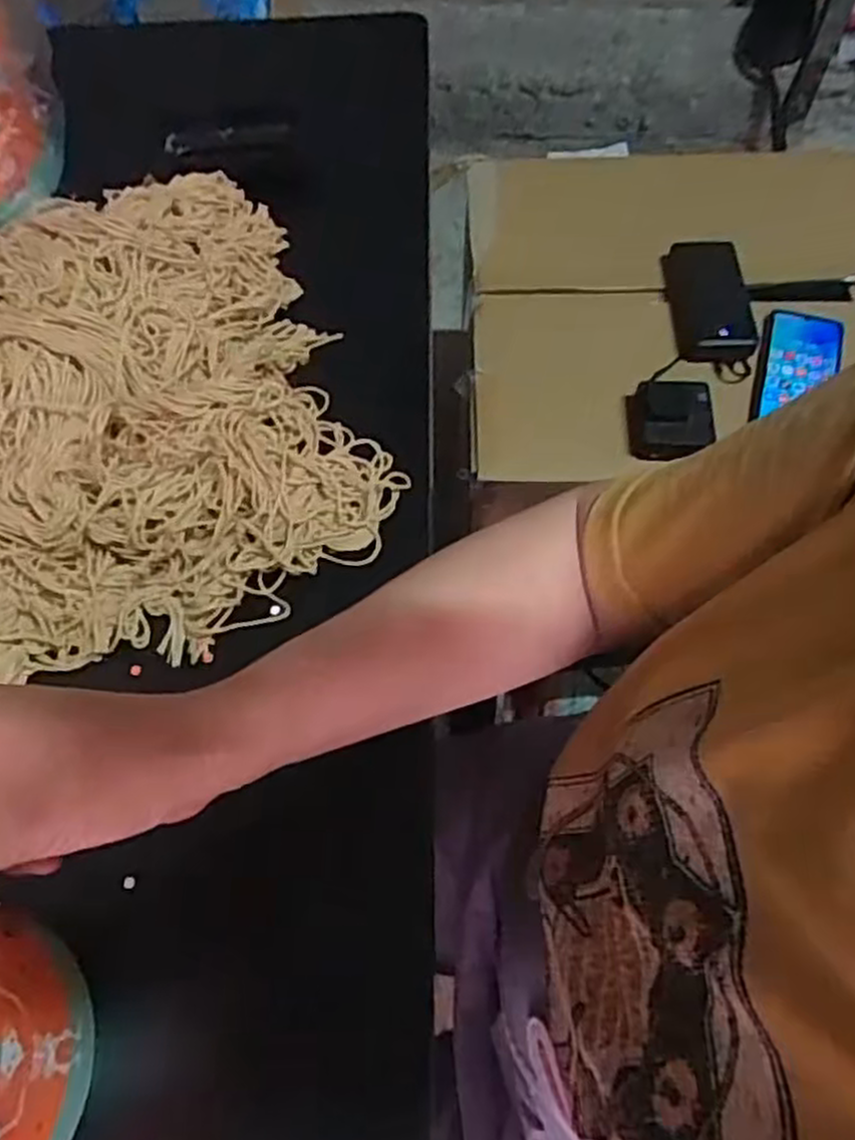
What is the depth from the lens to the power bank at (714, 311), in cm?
89.7
